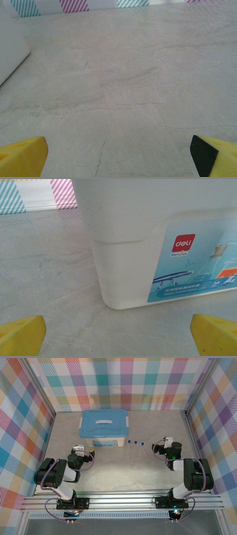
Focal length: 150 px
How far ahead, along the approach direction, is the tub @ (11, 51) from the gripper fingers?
0.21 m
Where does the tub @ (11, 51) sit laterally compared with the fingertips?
left: 0.20 m
